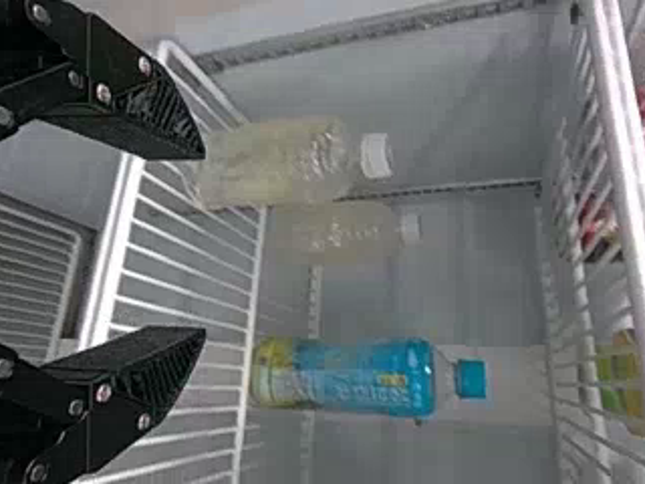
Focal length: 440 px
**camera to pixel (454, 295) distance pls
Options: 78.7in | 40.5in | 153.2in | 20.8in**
20.8in

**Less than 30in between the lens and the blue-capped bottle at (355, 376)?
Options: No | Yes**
Yes

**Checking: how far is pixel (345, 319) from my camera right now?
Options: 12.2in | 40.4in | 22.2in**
22.2in

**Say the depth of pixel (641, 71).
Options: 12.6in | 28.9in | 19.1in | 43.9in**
12.6in

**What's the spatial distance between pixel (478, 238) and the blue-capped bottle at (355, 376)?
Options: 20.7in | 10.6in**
10.6in

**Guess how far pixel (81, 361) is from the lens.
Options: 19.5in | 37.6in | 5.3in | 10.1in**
5.3in

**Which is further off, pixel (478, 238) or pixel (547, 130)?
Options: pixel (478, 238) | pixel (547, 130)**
pixel (478, 238)

